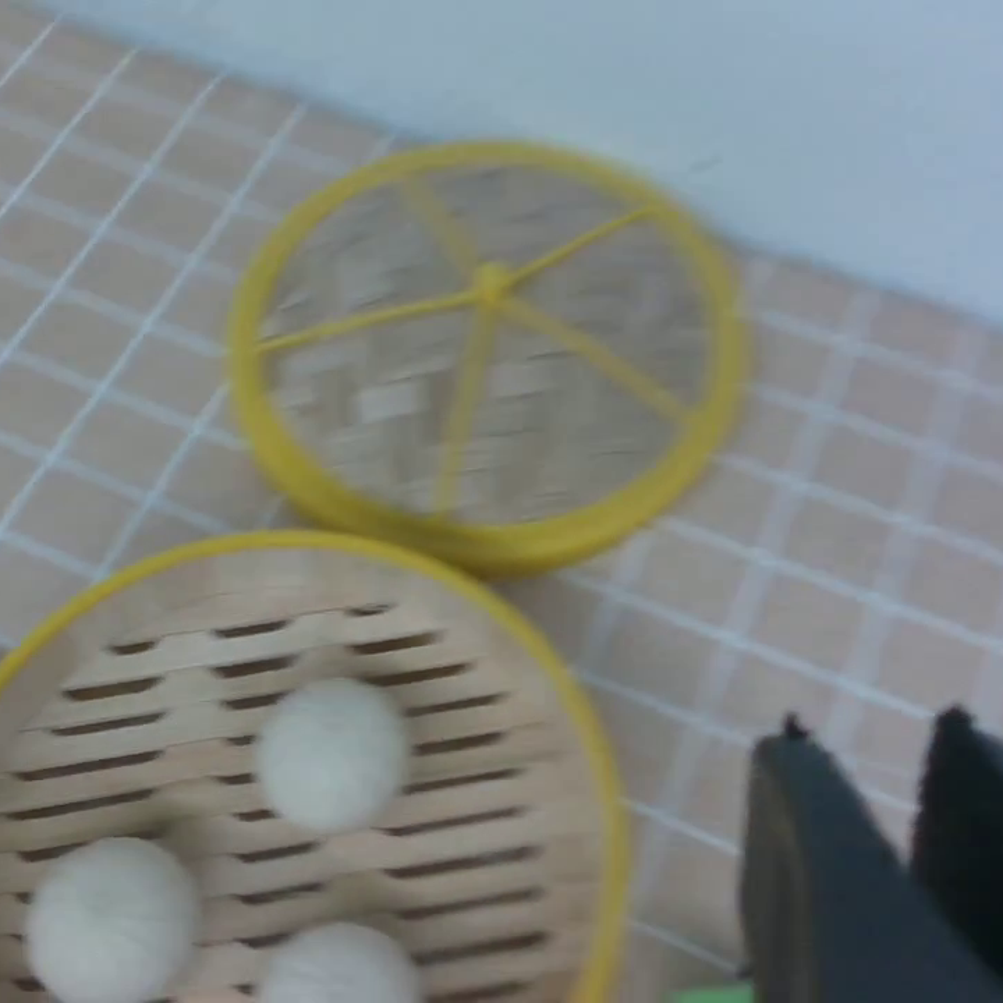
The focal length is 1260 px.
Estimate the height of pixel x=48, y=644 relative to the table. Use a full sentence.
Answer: Measured up from the table, pixel x=48, y=644 is at 2.9 in.
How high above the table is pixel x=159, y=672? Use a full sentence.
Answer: Relative to the table, the height of pixel x=159, y=672 is 1.8 in.
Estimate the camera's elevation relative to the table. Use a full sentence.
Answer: The lens's height over the table is 18.3 in.
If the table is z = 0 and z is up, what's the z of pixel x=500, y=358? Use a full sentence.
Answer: Measured up from the table, pixel x=500, y=358 is at 1.2 in.
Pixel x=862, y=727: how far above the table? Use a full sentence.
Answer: Relative to the table, the height of pixel x=862, y=727 is 0.0 in.
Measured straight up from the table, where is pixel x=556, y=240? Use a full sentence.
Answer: Pixel x=556, y=240 is 1.1 in above the table.
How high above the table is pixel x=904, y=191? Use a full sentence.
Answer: Measured up from the table, pixel x=904, y=191 is at 2.9 in.
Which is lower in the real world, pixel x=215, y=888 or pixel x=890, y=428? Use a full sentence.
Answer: The one that's lower is pixel x=890, y=428.
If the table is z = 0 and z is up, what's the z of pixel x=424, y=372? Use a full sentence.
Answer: Pixel x=424, y=372 is 1.1 in above the table.
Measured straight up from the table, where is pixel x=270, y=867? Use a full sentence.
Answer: Measured up from the table, pixel x=270, y=867 is at 1.3 in.
